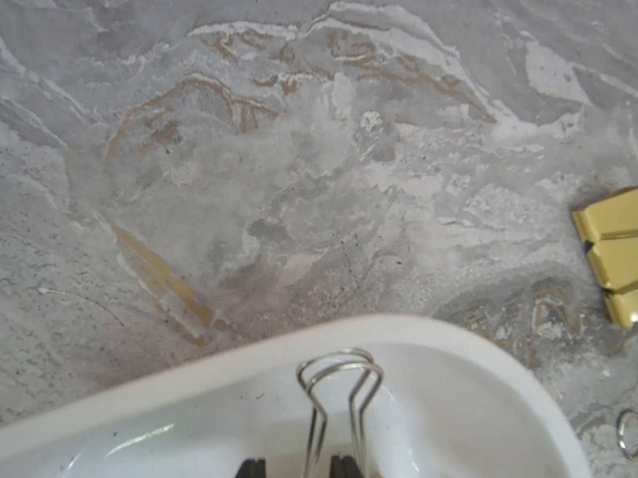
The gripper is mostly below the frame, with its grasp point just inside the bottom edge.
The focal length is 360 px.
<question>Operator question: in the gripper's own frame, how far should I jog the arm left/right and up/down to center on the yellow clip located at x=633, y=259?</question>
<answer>Right: 137 mm / up: 26 mm.</answer>
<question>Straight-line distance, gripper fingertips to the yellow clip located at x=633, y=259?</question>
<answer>Approx. 155 mm.</answer>
